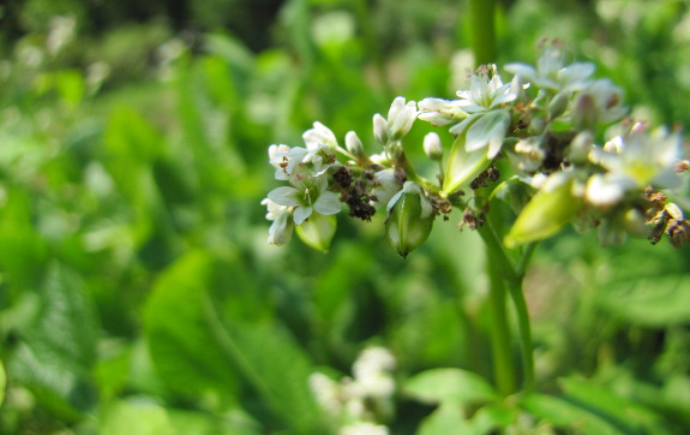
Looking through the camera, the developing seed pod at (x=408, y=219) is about 7.1 cm away.
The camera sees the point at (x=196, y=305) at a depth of 11.2 cm.
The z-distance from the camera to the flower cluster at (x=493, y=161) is 7.3 cm.
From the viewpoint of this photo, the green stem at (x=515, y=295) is 8.0 cm away.
